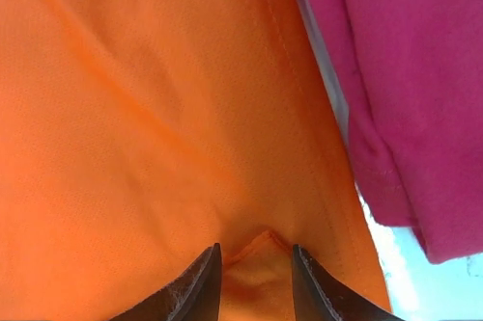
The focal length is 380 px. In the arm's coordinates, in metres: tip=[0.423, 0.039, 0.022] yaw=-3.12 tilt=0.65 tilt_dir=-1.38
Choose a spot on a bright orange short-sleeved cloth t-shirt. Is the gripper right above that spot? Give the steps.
Bright orange short-sleeved cloth t-shirt: pixel (142, 115)
Spot straight below the gripper: (258, 250)
Error right in the image ≈ -0.045 m
Error up in the image ≈ 0.055 m
Image right, in the arm's axes = (cos(yaw), sin(yaw)) = (cos(-3.12), sin(-3.12)) = (-1.000, -0.022)
Image up, in the arm's axes = (-sin(yaw), cos(yaw)) = (0.022, -1.000)
Move = error right × image right + error up × image up = -0.045 × (-1.000, -0.022) + 0.055 × (0.022, -1.000) = (0.046, -0.054) m
New position = tip + move = (0.423, 0.039) + (0.046, -0.054) = (0.469, -0.015) m
Distance to move = √(0.046² + (-0.054)²) = 0.071 m
Lined up (within 0.02 m)? 0.071 ≥ 0.02, so no
